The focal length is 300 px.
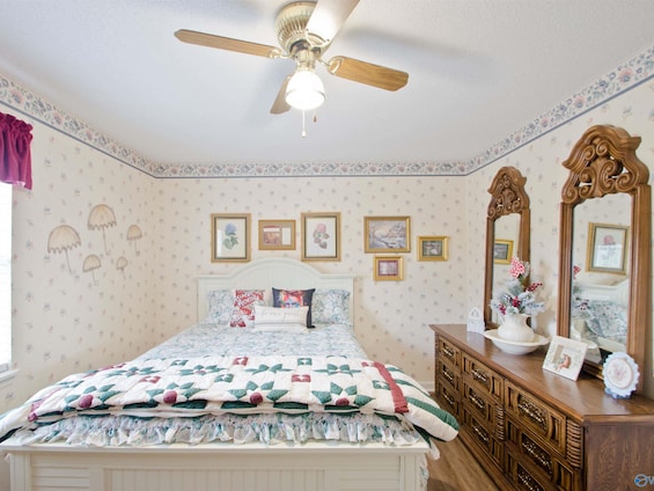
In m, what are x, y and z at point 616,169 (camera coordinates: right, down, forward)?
(1.53, -0.40, 1.68)

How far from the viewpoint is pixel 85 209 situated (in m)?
2.24

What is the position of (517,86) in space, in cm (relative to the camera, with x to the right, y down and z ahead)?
(113, -95, 186)

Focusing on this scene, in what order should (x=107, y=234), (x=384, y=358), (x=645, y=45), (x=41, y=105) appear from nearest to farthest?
(x=645, y=45)
(x=41, y=105)
(x=107, y=234)
(x=384, y=358)

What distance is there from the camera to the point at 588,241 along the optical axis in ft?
6.17

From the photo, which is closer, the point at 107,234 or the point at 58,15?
the point at 58,15

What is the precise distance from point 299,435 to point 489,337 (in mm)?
1623

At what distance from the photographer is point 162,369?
5.44 feet

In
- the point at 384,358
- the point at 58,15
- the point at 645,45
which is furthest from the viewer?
the point at 384,358

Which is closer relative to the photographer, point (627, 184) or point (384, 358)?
point (627, 184)

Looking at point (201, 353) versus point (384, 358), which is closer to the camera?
point (201, 353)

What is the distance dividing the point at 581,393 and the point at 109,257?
3.36m

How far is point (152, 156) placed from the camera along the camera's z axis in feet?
9.94

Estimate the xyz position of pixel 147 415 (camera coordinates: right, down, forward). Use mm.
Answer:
(-837, 788, 1352)

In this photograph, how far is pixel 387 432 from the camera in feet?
4.55

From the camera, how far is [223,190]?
3318mm

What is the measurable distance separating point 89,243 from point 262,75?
1904mm

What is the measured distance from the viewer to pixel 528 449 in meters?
1.71

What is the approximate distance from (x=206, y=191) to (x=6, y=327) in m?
2.04

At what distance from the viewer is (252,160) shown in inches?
126

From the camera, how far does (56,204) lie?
198 centimetres

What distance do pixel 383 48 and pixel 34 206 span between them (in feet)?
7.49

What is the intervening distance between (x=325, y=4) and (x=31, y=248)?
7.21ft
